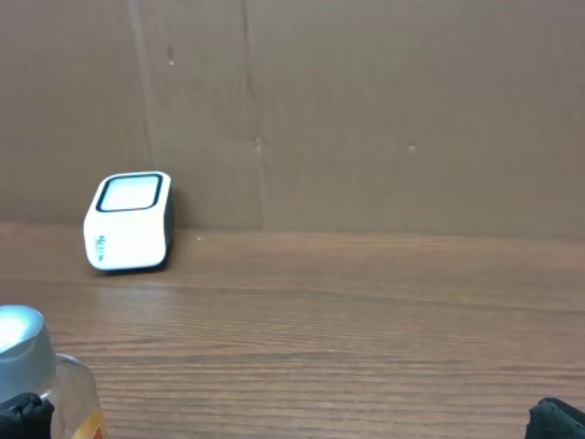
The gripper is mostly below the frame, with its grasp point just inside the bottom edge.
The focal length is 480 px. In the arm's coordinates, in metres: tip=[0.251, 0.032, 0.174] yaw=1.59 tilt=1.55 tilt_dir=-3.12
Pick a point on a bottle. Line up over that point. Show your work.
Bottle: pixel (6, 363)
Where the gripper would land: below the picture
Error right in the picture ≈ -0.105 m
Error up in the picture ≈ 0.061 m
Picture right, in the arm's axes = (cos(yaw), sin(yaw)) = (cos(1.59), sin(1.59)) = (-0.019, 1.000)
Picture up, in the arm's axes = (-sin(yaw), cos(yaw)) = (-1.000, -0.019)
Move = error right × picture right + error up × picture up = -0.105 × (-0.019, 1.000) + 0.061 × (-1.000, -0.019) = (-0.059, -0.106) m
New position = tip + move = (0.251, 0.032) + (-0.059, -0.106) = (0.192, -0.074) m
Distance to move = √((-0.059)² + (-0.106)²) = 0.121 m
Lined up before the move (within 0.02 m)? 0.121 ≥ 0.02, so no
